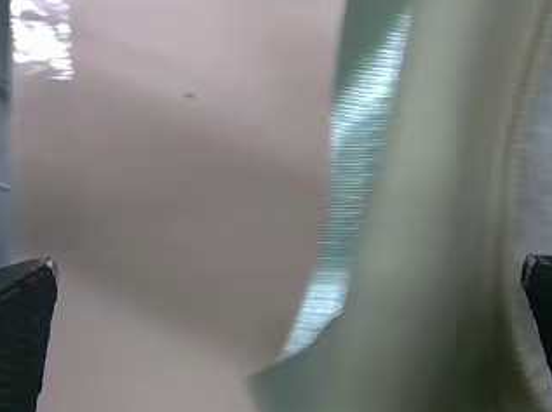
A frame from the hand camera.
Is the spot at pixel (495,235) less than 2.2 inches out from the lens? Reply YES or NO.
NO

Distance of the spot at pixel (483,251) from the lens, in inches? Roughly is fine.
about 4 inches

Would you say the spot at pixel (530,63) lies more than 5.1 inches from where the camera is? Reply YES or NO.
NO

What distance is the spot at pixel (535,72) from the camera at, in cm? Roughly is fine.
about 10 centimeters

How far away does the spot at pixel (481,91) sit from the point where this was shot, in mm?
about 100 millimeters

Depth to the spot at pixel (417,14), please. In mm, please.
about 106 millimeters

